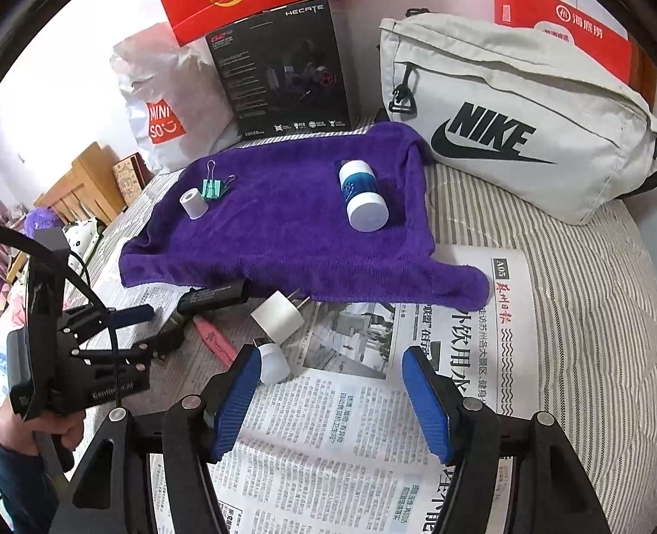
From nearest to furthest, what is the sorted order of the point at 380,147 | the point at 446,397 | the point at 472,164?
1. the point at 446,397
2. the point at 472,164
3. the point at 380,147

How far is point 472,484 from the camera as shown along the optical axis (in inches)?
1.57

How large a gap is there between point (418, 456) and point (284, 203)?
0.901 ft

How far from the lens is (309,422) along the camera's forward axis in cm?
15.6

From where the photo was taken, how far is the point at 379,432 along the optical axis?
0.469 ft

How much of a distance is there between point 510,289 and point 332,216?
0.181 m

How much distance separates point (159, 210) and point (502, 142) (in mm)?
423

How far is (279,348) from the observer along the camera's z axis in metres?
0.180

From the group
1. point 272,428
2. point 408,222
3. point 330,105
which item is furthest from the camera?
point 330,105

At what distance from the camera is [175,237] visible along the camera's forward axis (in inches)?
12.17

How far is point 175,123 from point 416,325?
0.464 metres

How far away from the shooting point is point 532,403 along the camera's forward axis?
12.7 cm

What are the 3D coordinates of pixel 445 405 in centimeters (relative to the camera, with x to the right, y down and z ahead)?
(3.7, 4.3, 7.1)

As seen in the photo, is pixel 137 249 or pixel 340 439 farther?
pixel 137 249

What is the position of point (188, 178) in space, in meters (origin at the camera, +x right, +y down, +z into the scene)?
(-0.215, -0.138, 0.356)

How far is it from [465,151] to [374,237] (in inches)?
6.00

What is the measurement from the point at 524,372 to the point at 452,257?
0.113 metres

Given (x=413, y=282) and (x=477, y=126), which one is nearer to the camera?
(x=413, y=282)

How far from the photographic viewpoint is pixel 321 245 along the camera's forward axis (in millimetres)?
247

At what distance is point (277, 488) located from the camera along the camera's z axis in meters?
0.126

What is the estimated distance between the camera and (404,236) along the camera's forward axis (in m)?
0.234

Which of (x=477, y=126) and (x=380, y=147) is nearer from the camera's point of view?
(x=477, y=126)

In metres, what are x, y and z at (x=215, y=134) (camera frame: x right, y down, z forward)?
(-0.210, -0.248, 0.422)
